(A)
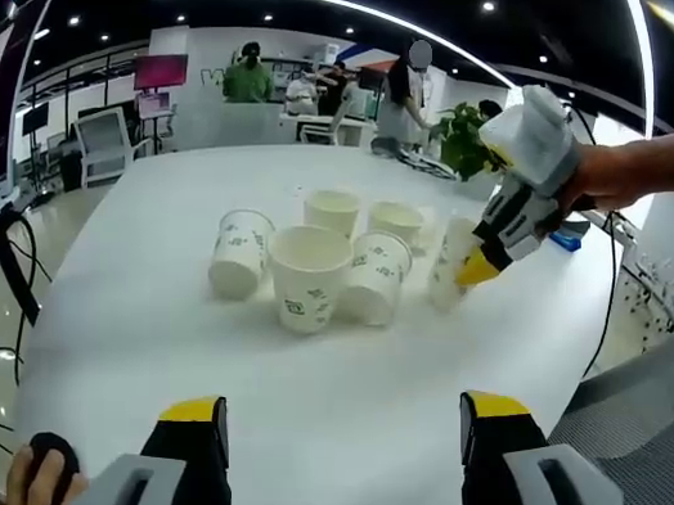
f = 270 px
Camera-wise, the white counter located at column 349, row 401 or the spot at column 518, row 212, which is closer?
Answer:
white counter located at column 349, row 401
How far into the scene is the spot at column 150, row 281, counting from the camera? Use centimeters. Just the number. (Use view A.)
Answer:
27.4
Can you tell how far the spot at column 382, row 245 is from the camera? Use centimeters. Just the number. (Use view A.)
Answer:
28.7
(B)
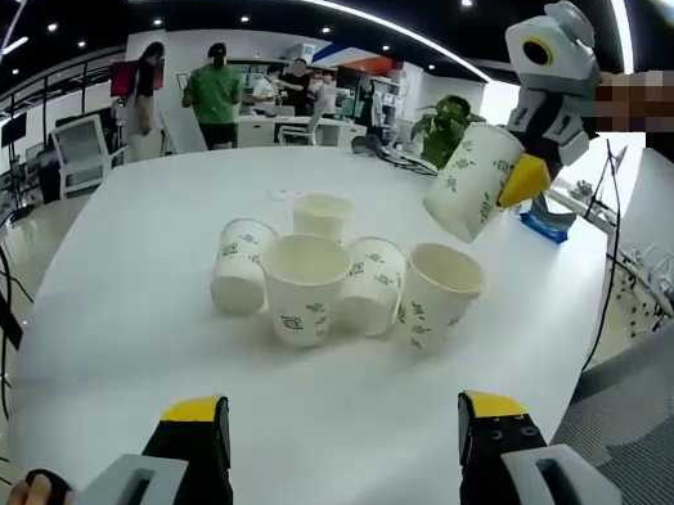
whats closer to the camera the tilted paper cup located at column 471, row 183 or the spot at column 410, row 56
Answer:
tilted paper cup located at column 471, row 183
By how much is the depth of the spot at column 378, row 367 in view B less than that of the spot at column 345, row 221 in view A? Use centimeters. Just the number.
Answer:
8.4
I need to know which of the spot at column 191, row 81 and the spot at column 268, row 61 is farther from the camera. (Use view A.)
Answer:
spot at column 268, row 61
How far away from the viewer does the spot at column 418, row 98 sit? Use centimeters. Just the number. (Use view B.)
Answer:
514.2
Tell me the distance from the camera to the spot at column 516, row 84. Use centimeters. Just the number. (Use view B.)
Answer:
379.6
